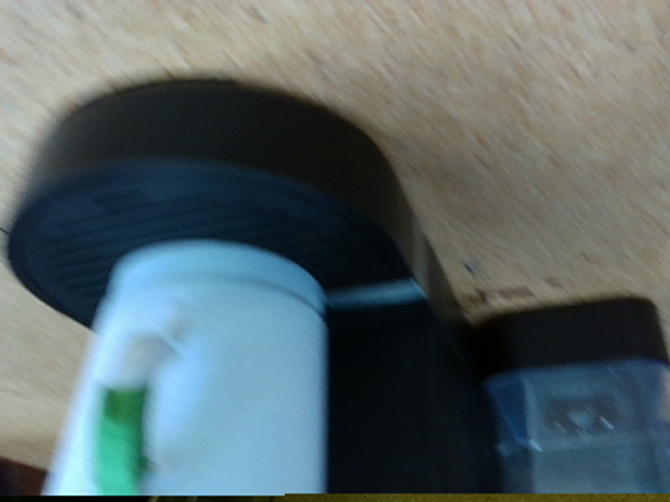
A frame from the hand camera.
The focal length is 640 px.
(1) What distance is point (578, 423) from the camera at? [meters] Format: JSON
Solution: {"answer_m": 0.262}
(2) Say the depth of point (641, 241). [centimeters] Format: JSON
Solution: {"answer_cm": 23.4}
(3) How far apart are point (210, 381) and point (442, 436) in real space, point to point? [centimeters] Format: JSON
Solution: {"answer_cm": 8.2}
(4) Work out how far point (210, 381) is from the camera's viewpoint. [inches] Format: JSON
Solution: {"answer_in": 6.3}
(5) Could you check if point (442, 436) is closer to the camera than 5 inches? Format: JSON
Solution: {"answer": false}
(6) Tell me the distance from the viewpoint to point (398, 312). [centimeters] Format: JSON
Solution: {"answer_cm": 21.5}
